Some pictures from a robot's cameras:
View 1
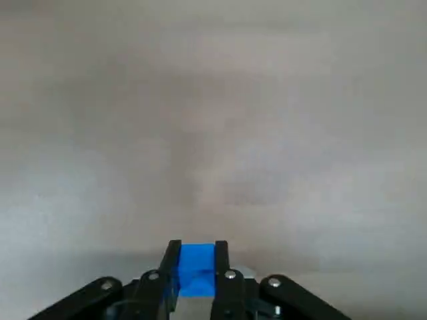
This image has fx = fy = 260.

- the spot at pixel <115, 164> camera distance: 18.3 cm
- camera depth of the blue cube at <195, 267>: 12.7 cm
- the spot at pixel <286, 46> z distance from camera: 16.4 cm
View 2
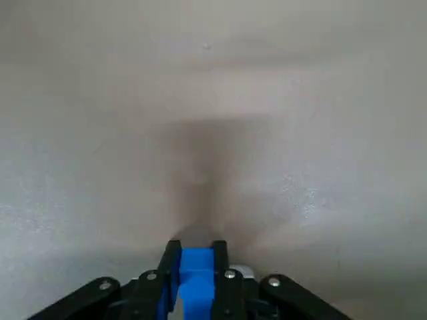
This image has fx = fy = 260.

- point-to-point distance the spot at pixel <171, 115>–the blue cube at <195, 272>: 8.1 cm
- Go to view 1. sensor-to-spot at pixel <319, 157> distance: 18.4 cm
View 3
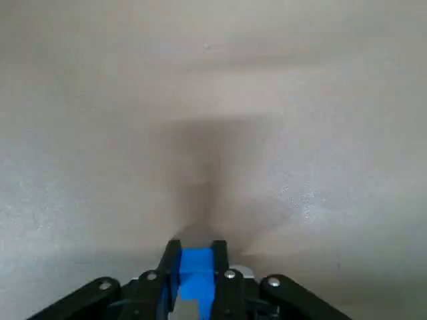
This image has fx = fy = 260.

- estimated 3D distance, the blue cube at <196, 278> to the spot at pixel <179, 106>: 8.7 cm
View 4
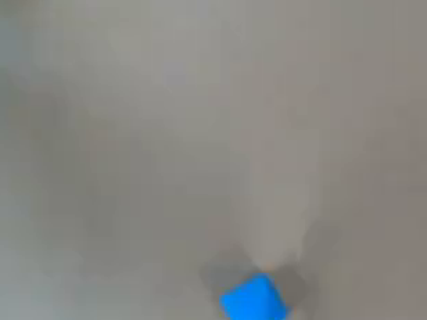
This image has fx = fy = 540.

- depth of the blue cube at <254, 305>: 21.9 cm
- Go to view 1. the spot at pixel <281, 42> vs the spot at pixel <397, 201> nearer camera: The spot at pixel <281, 42>
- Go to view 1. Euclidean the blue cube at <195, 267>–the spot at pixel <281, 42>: 14.3 cm
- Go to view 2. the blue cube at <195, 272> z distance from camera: 13.0 cm
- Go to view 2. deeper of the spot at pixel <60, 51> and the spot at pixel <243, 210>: The spot at pixel <243, 210>
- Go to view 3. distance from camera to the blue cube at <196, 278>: 13.1 cm
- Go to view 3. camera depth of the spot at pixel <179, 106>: 13.1 cm
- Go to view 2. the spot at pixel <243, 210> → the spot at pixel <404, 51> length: 11.8 cm
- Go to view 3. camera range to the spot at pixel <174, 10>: 11.9 cm
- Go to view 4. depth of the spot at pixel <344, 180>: 23.4 cm
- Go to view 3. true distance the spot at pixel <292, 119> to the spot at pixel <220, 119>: 3.8 cm
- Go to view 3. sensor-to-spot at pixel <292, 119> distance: 13.7 cm
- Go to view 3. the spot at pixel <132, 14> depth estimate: 11.8 cm
